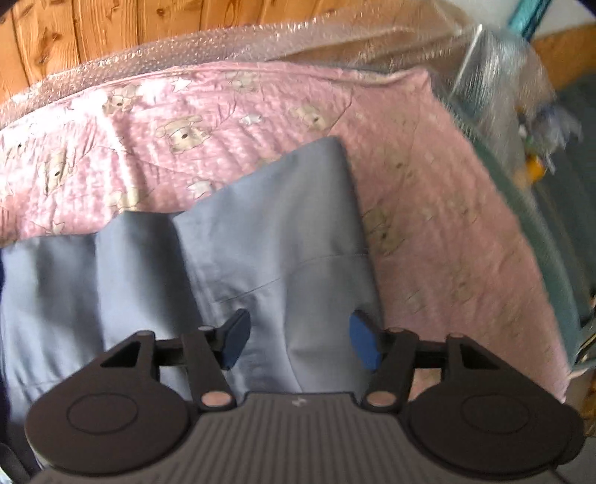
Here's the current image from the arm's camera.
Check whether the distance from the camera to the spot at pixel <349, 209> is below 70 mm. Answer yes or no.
no
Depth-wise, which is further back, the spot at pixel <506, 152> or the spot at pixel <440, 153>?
spot at pixel <506, 152>
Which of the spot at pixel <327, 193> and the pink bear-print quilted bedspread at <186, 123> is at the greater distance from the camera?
pink bear-print quilted bedspread at <186, 123>
